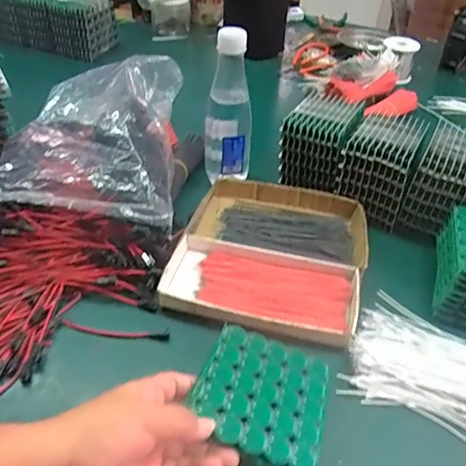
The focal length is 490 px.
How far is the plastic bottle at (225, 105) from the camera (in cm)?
58.7
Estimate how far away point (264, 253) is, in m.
0.513
